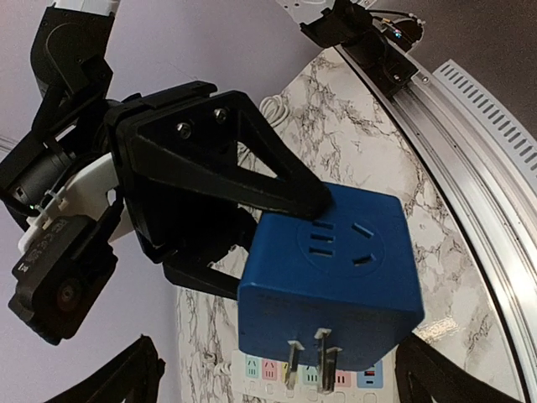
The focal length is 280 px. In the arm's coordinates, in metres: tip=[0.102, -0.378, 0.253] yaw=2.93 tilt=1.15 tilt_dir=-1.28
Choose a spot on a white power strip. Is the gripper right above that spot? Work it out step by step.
White power strip: at (258, 377)
Spot straight below the gripper: (296, 353)
Offset right in the picture ~ -0.283 m
Offset up in the picture ~ -0.045 m
Picture right, in the arm's axes = (cos(yaw), sin(yaw)) = (cos(2.93), sin(2.93)) = (-0.978, 0.210)
Picture up, in the arm's axes = (-sin(yaw), cos(yaw)) = (-0.210, -0.978)
Move = offset right * picture right + offset up * picture up = -0.283 * (-0.978, 0.210) + (-0.045) * (-0.210, -0.978) = (0.286, -0.015) m
New position = tip + move = (0.102, -0.378) + (0.286, -0.015) = (0.388, -0.393) m
Length of the move = sqrt(0.286**2 + (-0.015)**2) = 0.286 m
Lined up (within 0.02 m)? 0.286 >= 0.02, so no
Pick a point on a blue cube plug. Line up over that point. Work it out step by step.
Blue cube plug: at (336, 276)
Spot straight below the gripper: (296, 353)
Offset right in the picture ~ 0.031 m
Offset up in the picture ~ 0.023 m
Picture right, in the arm's axes = (cos(yaw), sin(yaw)) = (cos(2.93), sin(2.93)) = (-0.978, 0.210)
Picture up, in the arm's axes = (-sin(yaw), cos(yaw)) = (-0.210, -0.978)
Move = offset right * picture right + offset up * picture up = 0.031 * (-0.978, 0.210) + 0.023 * (-0.210, -0.978) = (-0.035, -0.016) m
New position = tip + move = (0.102, -0.378) + (-0.035, -0.016) = (0.067, -0.394) m
Length of the move = sqrt((-0.035)**2 + (-0.016)**2) = 0.038 m
Lined up to begin with (within 0.02 m)? 0.038 >= 0.02, so no
